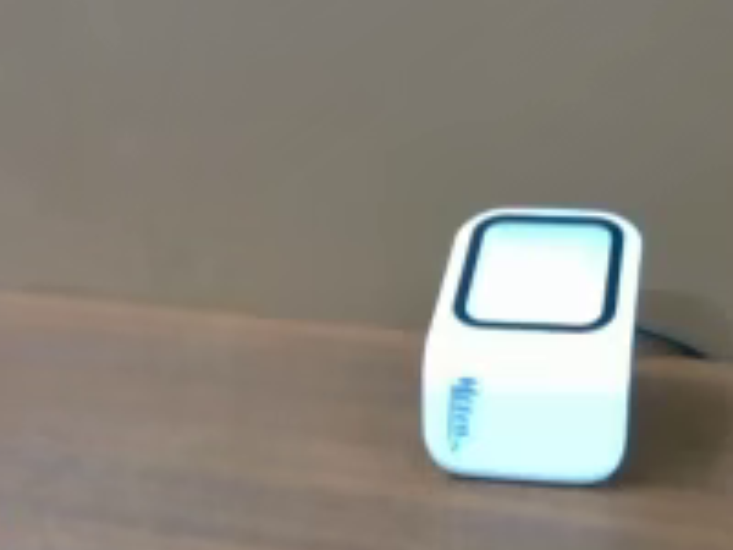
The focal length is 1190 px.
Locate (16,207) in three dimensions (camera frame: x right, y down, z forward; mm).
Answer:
(-217, -41, 777)

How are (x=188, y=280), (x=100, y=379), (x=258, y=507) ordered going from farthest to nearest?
(x=188, y=280), (x=100, y=379), (x=258, y=507)

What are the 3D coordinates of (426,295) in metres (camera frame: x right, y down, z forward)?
(0.036, 0.012, 0.684)

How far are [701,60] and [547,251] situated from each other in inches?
4.84

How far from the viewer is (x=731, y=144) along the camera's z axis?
0.585 meters

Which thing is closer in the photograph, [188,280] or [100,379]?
[100,379]

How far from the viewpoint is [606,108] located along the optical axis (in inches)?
23.84

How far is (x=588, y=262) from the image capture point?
54.7 centimetres

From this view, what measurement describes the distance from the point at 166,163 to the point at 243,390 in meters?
0.162

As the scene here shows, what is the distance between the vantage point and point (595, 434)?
50.0cm

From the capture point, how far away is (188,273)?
29.23 inches

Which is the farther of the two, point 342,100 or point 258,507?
point 342,100

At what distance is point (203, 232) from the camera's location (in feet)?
2.388

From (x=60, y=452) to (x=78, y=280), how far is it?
0.723 ft

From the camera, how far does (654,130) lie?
0.599 meters

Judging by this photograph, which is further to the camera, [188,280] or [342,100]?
[188,280]

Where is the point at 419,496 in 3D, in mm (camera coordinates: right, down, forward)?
(24, 97, 513)

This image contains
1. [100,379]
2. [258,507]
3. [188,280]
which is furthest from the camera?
[188,280]

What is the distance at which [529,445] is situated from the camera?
20.07 inches

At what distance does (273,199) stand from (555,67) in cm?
18.6

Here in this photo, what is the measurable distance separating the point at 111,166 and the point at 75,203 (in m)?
0.040

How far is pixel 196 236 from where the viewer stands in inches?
28.80

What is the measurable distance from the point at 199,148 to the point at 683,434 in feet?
1.071
